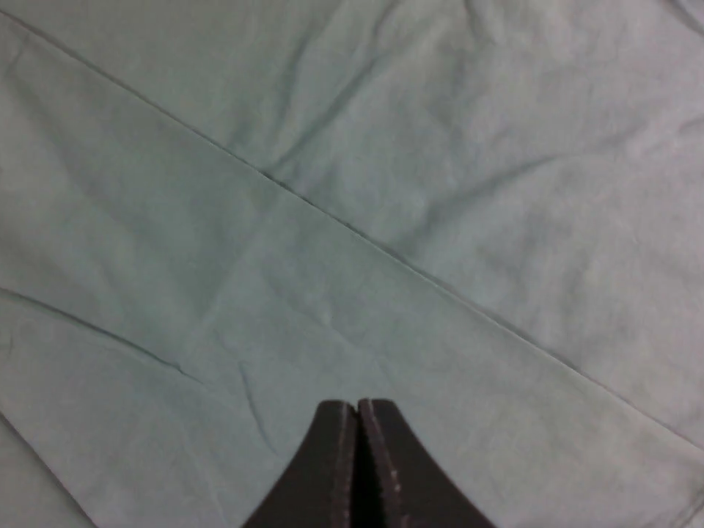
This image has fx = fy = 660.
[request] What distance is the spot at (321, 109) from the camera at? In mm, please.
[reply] Around 337 mm
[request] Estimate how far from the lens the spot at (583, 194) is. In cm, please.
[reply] Around 34.2 cm
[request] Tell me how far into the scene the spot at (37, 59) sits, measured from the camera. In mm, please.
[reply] Around 333 mm
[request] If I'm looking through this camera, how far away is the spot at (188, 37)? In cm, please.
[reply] Around 33.8 cm
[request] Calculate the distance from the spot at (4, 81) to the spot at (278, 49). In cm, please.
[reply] Around 13.7 cm
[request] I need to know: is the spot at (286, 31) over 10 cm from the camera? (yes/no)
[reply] Yes
